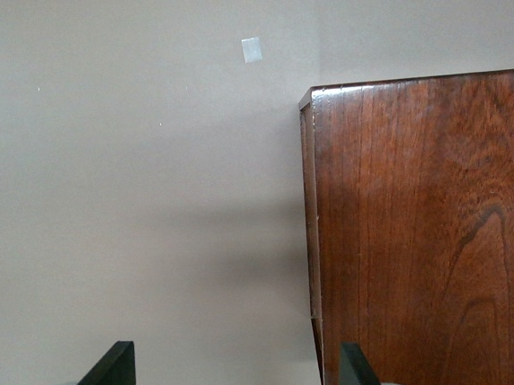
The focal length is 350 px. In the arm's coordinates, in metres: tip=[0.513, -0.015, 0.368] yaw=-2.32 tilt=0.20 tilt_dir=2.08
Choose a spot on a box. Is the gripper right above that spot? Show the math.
Box: pixel (428, 242)
Spot straight below the gripper: (268, 191)
Gap right in the picture: about 0.154 m
Gap up in the picture: about -0.007 m
Picture right, in the arm's axes = (cos(yaw), sin(yaw)) = (cos(-2.32), sin(-2.32)) = (-0.681, -0.732)
Picture up, in the arm's axes = (-sin(yaw), cos(yaw)) = (0.732, -0.681)
Move = gap right * picture right + gap up * picture up = 0.154 * (-0.681, -0.732) + (-0.007) * (0.732, -0.681) = (-0.110, -0.108) m
Goal = tip + move = (0.513, -0.015) + (-0.110, -0.108) = (0.403, -0.123) m
Length of the move = sqrt((-0.110)^2 + (-0.108)^2) = 0.154 m
Lined up (within 0.02 m)? 0.154 >= 0.02, so no
